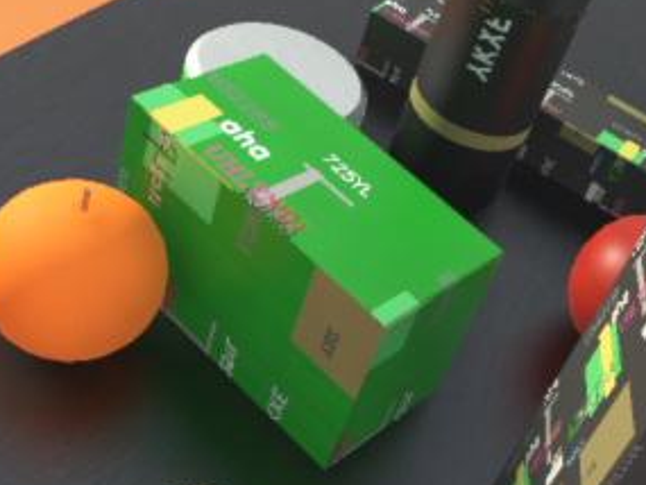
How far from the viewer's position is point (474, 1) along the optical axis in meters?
0.48

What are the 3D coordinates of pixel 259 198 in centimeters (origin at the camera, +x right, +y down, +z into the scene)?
(-2.1, -1.5, 39.3)

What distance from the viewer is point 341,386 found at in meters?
0.39

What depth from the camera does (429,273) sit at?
0.39m

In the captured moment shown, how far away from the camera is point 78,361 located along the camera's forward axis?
0.43 m

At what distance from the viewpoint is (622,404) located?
0.31m

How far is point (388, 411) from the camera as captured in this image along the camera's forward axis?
1.405ft

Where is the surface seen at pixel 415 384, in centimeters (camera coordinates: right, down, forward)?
(3.5, 5.4, 43.2)

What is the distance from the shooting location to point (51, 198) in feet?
1.31

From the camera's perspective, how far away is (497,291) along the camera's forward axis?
0.51 metres

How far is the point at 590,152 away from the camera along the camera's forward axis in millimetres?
564

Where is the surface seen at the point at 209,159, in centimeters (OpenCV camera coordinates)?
(-3.9, -2.9, 40.0)
